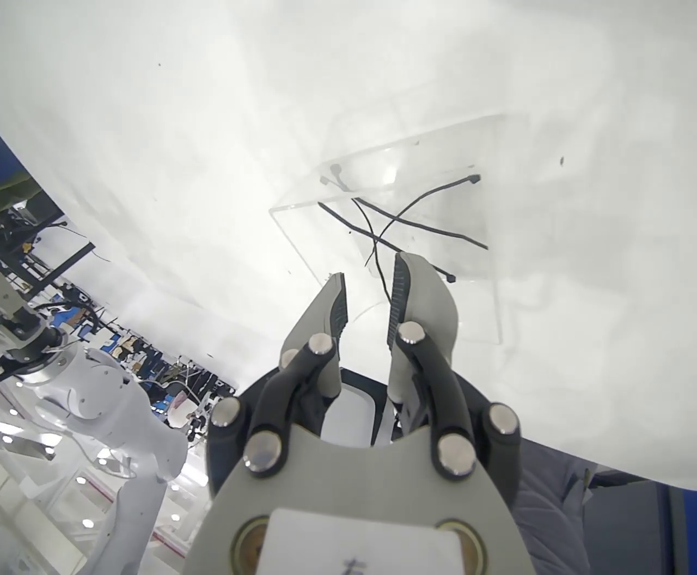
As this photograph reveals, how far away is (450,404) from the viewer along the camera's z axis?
68mm

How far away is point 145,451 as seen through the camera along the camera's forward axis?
42.5cm

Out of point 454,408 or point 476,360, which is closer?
point 454,408

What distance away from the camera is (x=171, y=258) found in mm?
314

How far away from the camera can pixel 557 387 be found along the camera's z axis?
0.647 feet

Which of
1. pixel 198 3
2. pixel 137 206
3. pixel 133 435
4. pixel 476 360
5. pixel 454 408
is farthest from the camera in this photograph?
pixel 133 435

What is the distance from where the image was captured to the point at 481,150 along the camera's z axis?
0.101 m

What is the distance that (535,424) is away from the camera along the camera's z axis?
25.6 centimetres

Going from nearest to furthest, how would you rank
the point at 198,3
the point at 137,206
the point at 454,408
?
the point at 454,408 < the point at 198,3 < the point at 137,206

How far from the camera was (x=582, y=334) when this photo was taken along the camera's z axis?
0.490 ft

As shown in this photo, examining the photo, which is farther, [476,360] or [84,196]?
[84,196]

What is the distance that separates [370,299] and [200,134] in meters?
0.157

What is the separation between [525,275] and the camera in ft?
0.445

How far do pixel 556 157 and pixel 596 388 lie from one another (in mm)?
179

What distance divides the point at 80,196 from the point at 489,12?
17.35 inches

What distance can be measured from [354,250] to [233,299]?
22.4cm

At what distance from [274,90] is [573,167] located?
12.6cm

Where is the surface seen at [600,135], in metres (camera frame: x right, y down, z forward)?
(0.081, -0.048, 0.083)

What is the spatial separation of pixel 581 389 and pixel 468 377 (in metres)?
0.081

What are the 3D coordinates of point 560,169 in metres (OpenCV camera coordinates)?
(0.075, -0.041, 0.095)

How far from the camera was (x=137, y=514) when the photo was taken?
0.427 meters

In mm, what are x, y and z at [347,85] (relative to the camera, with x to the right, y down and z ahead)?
(-4, -77, 101)
